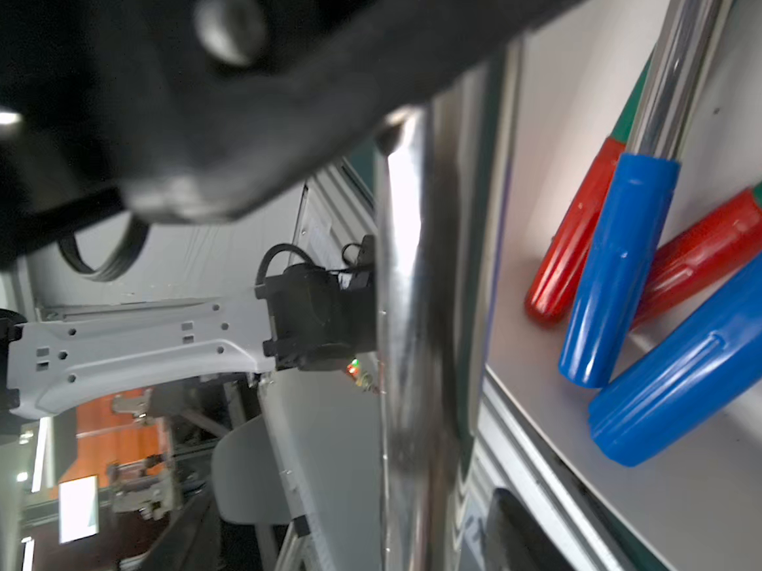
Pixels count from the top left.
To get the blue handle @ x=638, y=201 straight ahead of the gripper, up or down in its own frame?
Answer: Move up.
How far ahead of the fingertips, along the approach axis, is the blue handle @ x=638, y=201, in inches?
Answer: Estimated 5.1in.
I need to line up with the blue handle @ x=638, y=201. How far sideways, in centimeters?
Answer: It comes to 13.3cm to the right.
